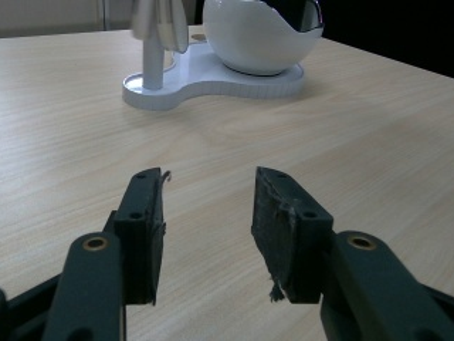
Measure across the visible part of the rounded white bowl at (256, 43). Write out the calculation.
True size ≈ 12.0 cm
Edge pixels: (207, 37), (319, 37)
Apparent size = 319 - 207 = 112 px
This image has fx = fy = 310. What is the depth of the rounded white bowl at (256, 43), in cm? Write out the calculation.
Distance from the camera = focal length × true size / apparent size = 310 × 12.0 / 112 = 33.2 cm
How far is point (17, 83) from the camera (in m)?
0.31
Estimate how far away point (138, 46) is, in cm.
45.0
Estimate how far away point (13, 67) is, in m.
0.34
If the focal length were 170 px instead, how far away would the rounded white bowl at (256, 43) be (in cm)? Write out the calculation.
Distance from the camera = focal length × true size / apparent size = 170 × 12.0 / 112 = 18.2 cm
